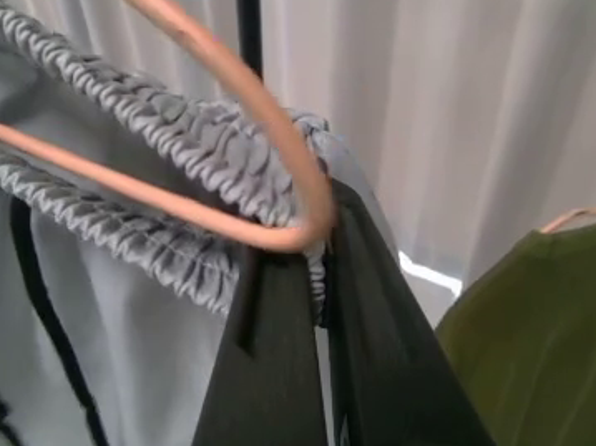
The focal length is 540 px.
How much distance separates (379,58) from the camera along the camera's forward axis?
1271mm

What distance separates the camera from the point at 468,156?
4.151 ft

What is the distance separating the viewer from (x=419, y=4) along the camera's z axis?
3.712ft

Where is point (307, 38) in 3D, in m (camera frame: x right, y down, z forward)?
(0.024, -0.460, 1.328)

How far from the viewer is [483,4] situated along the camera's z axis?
3.421 feet

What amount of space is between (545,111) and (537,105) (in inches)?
0.81

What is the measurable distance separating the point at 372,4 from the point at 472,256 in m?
0.663

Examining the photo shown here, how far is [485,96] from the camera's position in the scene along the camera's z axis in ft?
3.796

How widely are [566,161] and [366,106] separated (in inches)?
18.83

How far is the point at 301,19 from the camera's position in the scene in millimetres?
1300

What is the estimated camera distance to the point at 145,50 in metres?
1.648

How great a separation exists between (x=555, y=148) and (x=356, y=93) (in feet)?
1.542

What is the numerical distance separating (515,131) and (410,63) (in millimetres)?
279

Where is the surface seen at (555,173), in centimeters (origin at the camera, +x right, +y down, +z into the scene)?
(53.3, -10.5, 114.6)

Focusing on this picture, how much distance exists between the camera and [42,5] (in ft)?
6.080

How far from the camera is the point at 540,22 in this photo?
0.991 meters

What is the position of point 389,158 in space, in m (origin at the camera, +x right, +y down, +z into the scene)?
(0.240, -0.174, 1.443)
